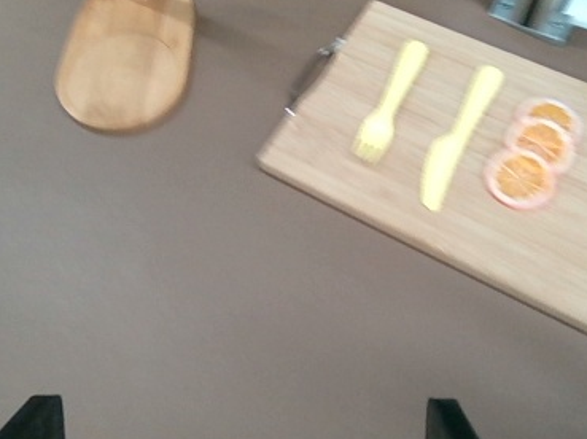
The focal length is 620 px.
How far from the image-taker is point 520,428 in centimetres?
48.3

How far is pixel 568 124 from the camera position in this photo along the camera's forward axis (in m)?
0.581

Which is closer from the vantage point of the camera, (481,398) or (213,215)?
(481,398)

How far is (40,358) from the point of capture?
519 millimetres

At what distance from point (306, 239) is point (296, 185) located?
0.173 feet

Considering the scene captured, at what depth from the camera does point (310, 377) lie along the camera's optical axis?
0.505m

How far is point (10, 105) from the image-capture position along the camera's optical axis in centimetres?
64.1

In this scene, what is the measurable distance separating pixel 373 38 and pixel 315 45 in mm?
63

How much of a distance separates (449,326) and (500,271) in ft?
0.211

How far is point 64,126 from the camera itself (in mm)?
627

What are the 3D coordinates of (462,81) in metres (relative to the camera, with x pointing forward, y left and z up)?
(0.611, -0.167, 0.137)

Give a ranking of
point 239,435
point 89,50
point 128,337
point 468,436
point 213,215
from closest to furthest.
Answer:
point 468,436
point 239,435
point 128,337
point 213,215
point 89,50

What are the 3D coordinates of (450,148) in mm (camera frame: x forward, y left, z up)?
(575, -147, 66)

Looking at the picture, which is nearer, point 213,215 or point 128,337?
point 128,337

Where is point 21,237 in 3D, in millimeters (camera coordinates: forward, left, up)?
(571, 254, -17)

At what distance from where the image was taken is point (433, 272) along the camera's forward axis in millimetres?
542

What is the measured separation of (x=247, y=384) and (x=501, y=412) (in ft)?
0.663

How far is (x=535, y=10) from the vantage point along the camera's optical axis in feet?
2.069

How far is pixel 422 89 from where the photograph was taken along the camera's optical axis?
60.8 cm

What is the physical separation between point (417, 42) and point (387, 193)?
17.9cm

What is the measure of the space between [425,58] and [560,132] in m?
0.150

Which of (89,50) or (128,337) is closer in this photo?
(128,337)

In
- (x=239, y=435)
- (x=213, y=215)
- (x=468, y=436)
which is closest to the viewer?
(x=468, y=436)
